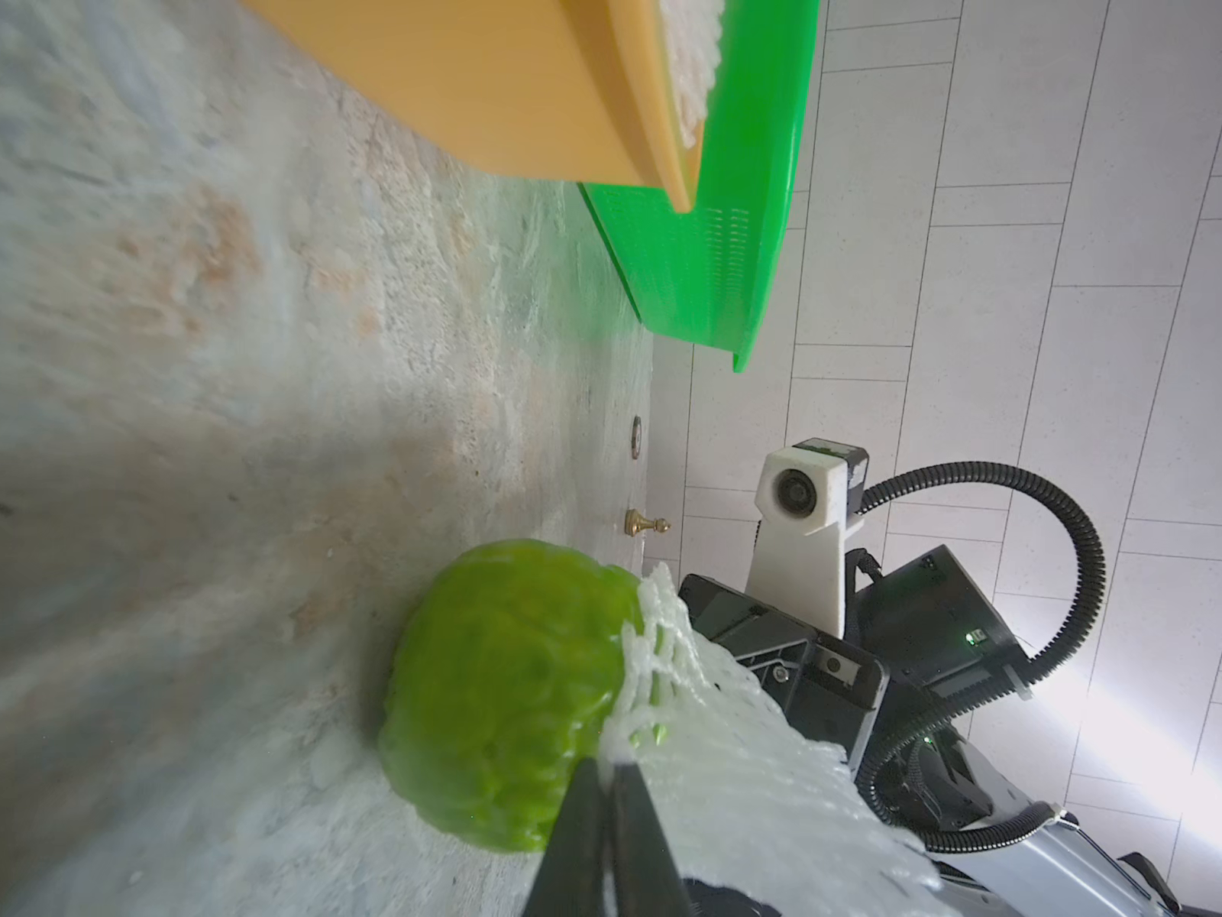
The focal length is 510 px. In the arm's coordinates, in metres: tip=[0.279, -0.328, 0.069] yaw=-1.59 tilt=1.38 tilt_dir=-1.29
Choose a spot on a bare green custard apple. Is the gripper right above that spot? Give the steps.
Bare green custard apple: pixel (509, 660)
Spot straight below the gripper: (454, 749)
Offset right in the image ≈ 0.012 m
Offset up in the image ≈ 0.012 m
Image right, in the arm's axes = (cos(yaw), sin(yaw)) = (cos(-1.59), sin(-1.59)) = (-0.019, -1.000)
Image up, in the arm's axes = (-sin(yaw), cos(yaw)) = (1.000, -0.019)
Move = offset right × image right + offset up × image up = 0.012 × (-0.019, -1.000) + 0.012 × (1.000, -0.019) = (0.012, -0.012) m
Goal = tip + move = (0.279, -0.328) + (0.012, -0.012) = (0.291, -0.340) m
Distance to move = √(0.012² + (-0.012)²) = 0.017 m
Lined up (within 0.02 m)? 0.017 < 0.02, so yes
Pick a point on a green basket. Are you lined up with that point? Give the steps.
Green basket: pixel (697, 262)
Spot straight below the gripper: (454, 749)
Offset right in the image ≈ 0.218 m
Offset up in the image ≈ 0.127 m
Image right, in the arm's axes = (cos(yaw), sin(yaw)) = (cos(-1.59), sin(-1.59)) = (-0.019, -1.000)
Image up, in the arm's axes = (-sin(yaw), cos(yaw)) = (1.000, -0.019)
Move = offset right × image right + offset up × image up = 0.218 × (-0.019, -1.000) + 0.127 × (1.000, -0.019) = (0.123, -0.220) m
Goal = tip + move = (0.279, -0.328) + (0.123, -0.220) = (0.402, -0.548) m
Distance to move = √(0.123² + (-0.220)²) = 0.252 m
Lined up (within 0.02 m)? 0.252 ≥ 0.02, so no
